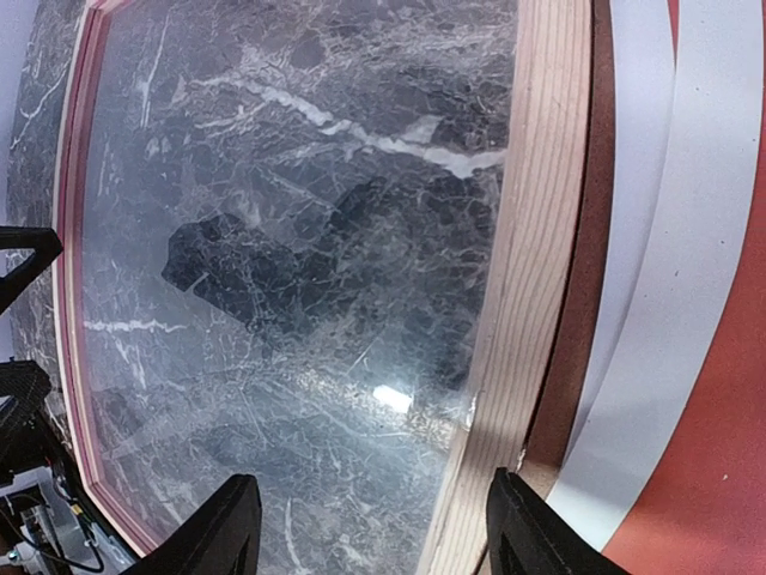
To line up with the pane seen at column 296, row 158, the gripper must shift left.
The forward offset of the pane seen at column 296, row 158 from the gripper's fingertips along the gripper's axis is 8.7 cm.
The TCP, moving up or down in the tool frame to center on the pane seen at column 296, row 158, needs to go 6.8 cm up.
